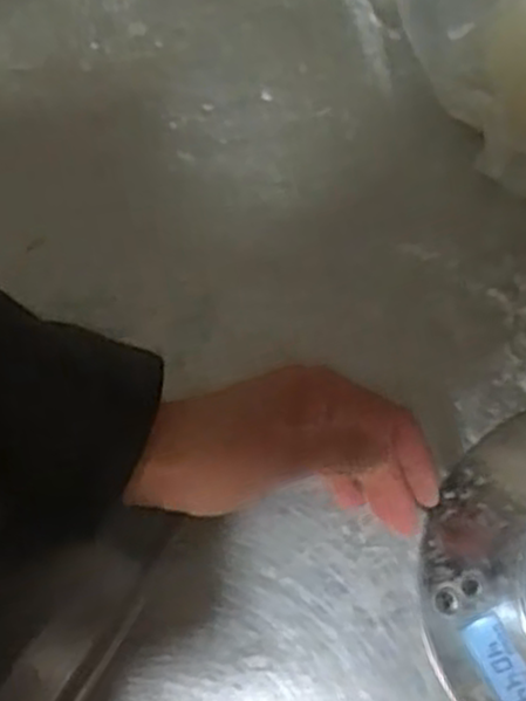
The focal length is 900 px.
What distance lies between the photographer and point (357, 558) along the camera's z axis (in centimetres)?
46.7

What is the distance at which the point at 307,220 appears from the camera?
1.683ft

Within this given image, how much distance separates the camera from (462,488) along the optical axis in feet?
1.49

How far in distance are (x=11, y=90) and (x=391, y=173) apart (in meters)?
0.23

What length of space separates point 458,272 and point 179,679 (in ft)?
0.88

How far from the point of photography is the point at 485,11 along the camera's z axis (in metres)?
0.47

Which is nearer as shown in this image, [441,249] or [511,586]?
[511,586]

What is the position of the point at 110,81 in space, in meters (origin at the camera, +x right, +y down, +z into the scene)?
(-0.088, -0.158, 0.551)

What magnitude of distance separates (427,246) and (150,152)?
16.8 cm

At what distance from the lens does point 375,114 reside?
0.53 metres

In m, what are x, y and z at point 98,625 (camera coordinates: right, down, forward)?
(-0.086, 0.146, 0.480)

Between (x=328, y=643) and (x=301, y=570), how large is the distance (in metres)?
0.04

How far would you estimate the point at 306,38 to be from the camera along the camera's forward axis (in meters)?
0.55

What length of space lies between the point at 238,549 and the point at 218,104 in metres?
0.26

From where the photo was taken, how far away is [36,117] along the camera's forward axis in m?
0.55

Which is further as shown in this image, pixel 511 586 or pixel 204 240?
pixel 204 240

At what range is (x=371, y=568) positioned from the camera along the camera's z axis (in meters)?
0.47

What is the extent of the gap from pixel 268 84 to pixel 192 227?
0.10 m

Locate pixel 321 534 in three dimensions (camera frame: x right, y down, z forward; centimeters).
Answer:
(3.1, 9.8, 47.3)

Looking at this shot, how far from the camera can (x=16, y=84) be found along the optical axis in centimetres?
55.6
